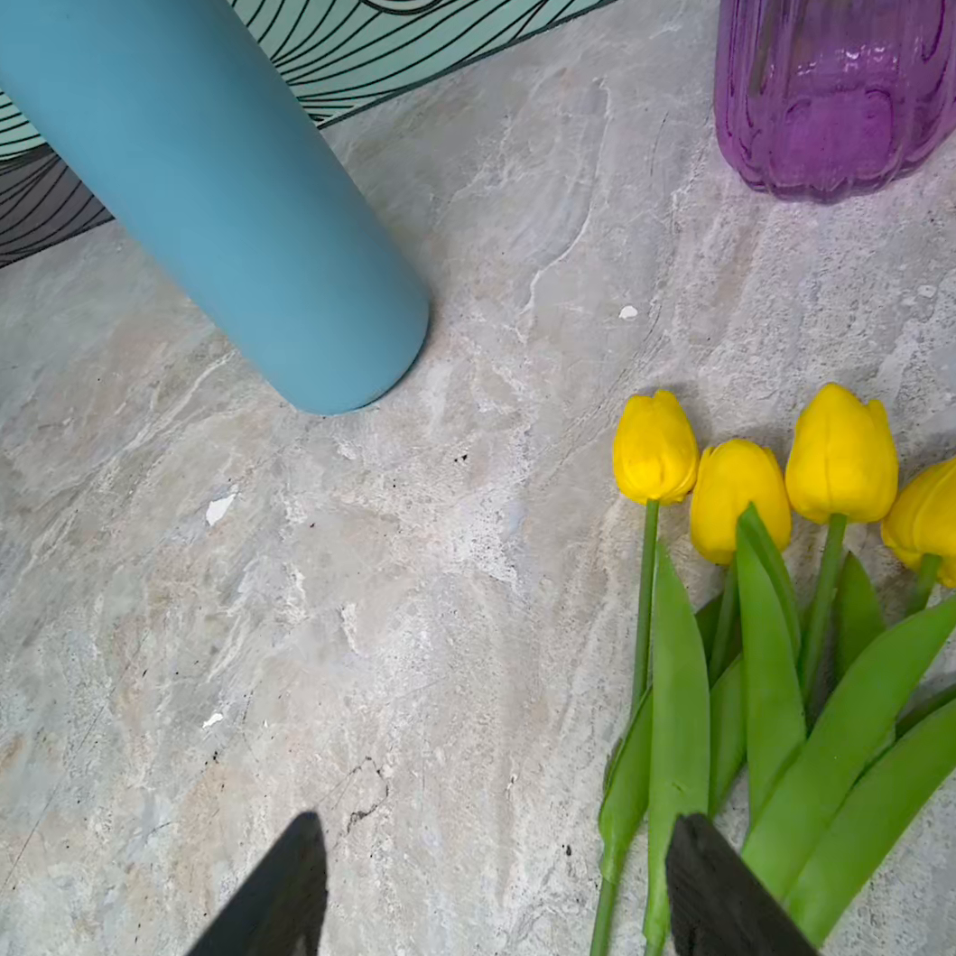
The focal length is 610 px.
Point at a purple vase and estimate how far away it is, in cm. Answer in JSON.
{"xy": [849, 59], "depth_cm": 23.7}
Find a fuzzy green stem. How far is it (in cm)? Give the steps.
Location: (837, 521)
Endpoints: (802, 695), (839, 514)
Size in the image = √((839 − 802)² + (695 − 514)²) = 185 px
Actual size ≈ 6.0 cm
Depth = focal length × actual size ÷ size in the image = 610 × 6.0 ÷ 185 = 19.8 cm
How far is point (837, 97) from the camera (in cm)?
24.9
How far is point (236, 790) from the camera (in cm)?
27.8
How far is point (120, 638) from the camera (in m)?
0.344
